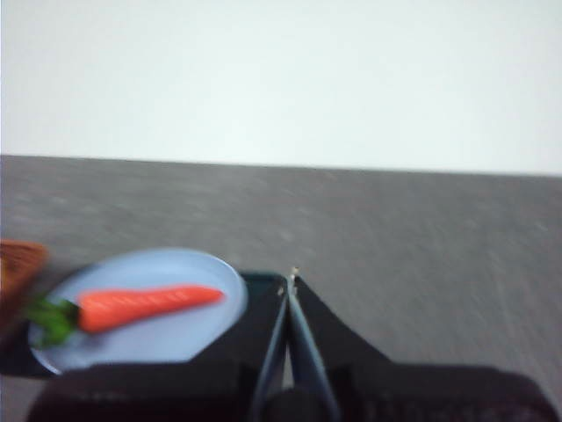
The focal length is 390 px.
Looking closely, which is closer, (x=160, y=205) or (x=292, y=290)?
(x=292, y=290)

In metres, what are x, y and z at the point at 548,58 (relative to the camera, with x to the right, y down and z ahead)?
(0.437, -0.254, 0.666)

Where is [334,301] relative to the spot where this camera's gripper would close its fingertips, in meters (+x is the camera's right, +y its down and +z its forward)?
(0.051, 0.074, 0.323)

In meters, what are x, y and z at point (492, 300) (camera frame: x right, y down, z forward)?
(0.229, 0.101, 0.446)

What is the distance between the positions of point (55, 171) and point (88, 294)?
50.0 centimetres

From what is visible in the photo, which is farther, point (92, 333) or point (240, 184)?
point (240, 184)

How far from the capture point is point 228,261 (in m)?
0.517

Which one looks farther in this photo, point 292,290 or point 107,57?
point 107,57

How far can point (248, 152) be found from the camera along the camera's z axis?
81.7 cm

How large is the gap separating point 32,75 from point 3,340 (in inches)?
23.91

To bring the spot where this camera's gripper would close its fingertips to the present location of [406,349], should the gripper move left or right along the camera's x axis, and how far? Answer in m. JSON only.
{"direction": "right", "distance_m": 0.114}

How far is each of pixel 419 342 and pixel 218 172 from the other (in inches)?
20.13

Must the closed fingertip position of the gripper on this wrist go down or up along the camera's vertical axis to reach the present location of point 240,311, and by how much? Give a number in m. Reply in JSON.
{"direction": "down", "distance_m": 0.074}

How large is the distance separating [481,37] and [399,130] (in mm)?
199

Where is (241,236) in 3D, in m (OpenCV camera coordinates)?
(-0.068, 0.039, 0.569)

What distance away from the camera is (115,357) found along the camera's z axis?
0.370 meters

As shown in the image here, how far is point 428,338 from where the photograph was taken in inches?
15.67

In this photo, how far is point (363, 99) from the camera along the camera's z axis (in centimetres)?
73.8

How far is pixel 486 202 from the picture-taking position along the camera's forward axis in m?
0.652

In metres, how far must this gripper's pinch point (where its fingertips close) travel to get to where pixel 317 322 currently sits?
0.028

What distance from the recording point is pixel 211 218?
616 millimetres

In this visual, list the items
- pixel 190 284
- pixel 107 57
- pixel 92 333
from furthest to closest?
pixel 107 57, pixel 190 284, pixel 92 333

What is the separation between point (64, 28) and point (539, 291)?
2.878 feet

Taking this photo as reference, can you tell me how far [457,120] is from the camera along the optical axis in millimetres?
733

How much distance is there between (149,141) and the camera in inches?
32.74

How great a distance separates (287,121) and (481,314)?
49.6cm

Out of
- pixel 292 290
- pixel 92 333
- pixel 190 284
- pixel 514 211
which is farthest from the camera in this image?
pixel 514 211
